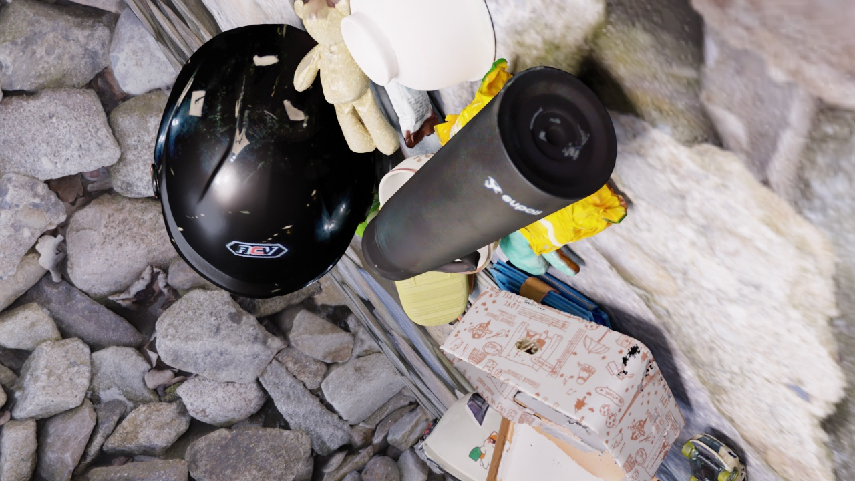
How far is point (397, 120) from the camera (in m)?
0.570
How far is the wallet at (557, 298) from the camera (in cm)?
58.4
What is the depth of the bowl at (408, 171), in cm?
52.5
